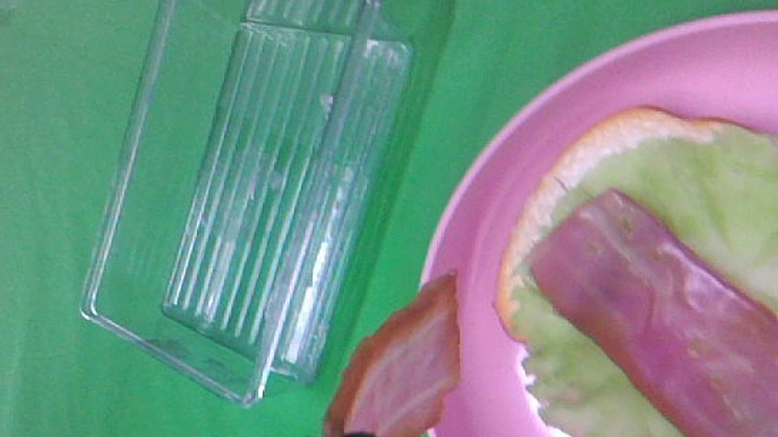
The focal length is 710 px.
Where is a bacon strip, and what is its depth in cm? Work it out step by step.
Location: (694, 343)
Edges: (645, 395), (744, 295)
Span in pixels = √((744 − 645)² + (395 − 295)²) = 141 px
Actual span ≈ 4.3 cm
Depth = focal length × actual span ÷ span in pixels = 710 × 4.3 ÷ 141 = 21.7 cm
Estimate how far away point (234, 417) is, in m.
0.378
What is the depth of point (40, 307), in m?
0.490
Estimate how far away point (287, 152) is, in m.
0.373
